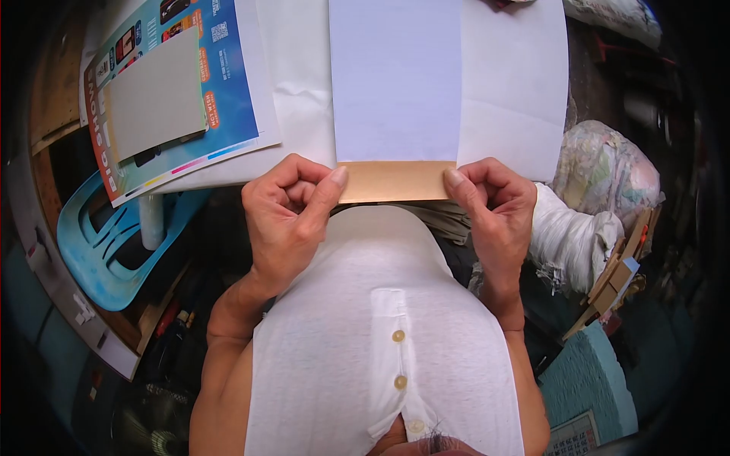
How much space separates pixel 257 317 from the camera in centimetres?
25.4

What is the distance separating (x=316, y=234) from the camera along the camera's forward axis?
6.92 inches

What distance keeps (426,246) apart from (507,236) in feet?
0.66

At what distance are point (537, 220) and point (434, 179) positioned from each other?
121.8 cm

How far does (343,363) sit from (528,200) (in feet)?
0.68

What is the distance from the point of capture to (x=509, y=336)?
0.27 meters

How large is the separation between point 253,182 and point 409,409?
21.6 cm

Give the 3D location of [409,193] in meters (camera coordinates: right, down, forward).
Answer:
(0.046, -0.024, 0.200)

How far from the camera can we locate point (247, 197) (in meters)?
0.17

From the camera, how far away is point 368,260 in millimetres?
288

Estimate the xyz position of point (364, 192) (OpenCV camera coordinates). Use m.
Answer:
(0.007, -0.024, 0.199)

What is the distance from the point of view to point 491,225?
16.7 centimetres

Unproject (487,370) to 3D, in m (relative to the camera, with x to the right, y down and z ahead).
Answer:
(0.121, 0.138, 0.158)

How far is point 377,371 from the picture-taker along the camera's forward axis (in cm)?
15.9

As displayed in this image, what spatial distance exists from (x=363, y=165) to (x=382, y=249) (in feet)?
0.48

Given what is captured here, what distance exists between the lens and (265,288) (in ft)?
0.66

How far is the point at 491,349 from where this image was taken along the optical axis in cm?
17.8

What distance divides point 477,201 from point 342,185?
11.4cm
